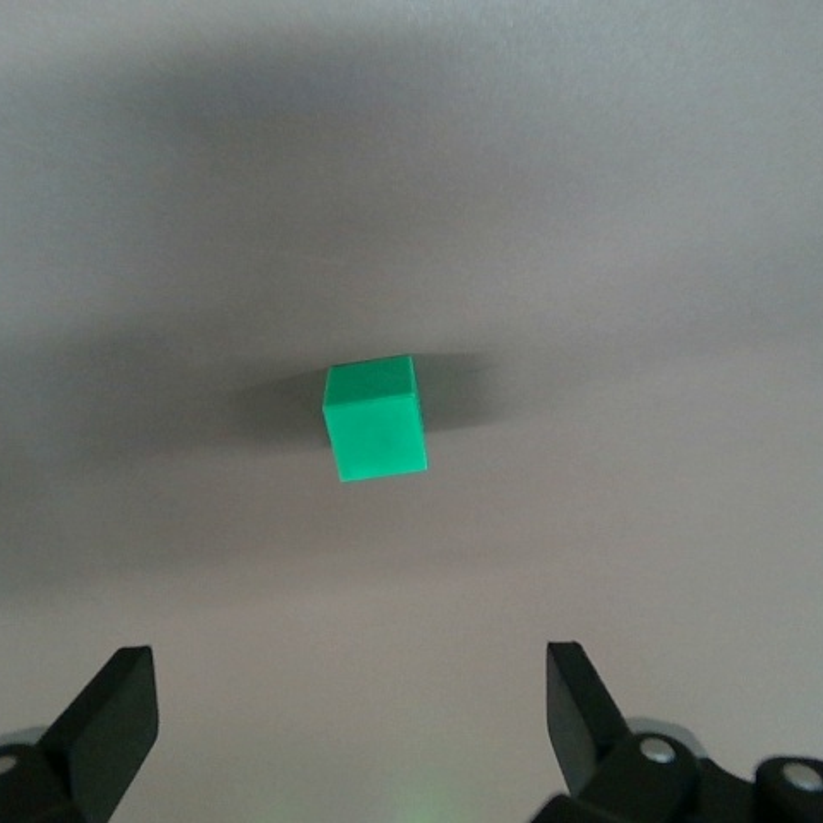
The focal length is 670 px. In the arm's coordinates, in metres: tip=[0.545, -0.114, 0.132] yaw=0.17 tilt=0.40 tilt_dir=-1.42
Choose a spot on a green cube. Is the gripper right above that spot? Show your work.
Green cube: at (371, 398)
Going straight down, the gripper lands at: (367, 439)
Error right in the picture: about 0.002 m
Error up in the picture: about 0.016 m
Picture right, in the arm's axes = (cos(yaw), sin(yaw)) = (cos(0.17), sin(0.17)) = (0.986, 0.169)
Picture up, in the arm's axes = (-sin(yaw), cos(yaw)) = (-0.169, 0.986)
Move = error right * picture right + error up * picture up = 0.002 * (0.986, 0.169) + 0.016 * (-0.169, 0.986) = (-0.001, 0.016) m
Target = tip + move = (0.545, -0.114) + (-0.001, 0.016) = (0.544, -0.098) m
Length of the move = sqrt((-0.001)^2 + 0.016^2) = 0.016 m
Lined up (within 0.02 m)? 0.016 < 0.02, so yes
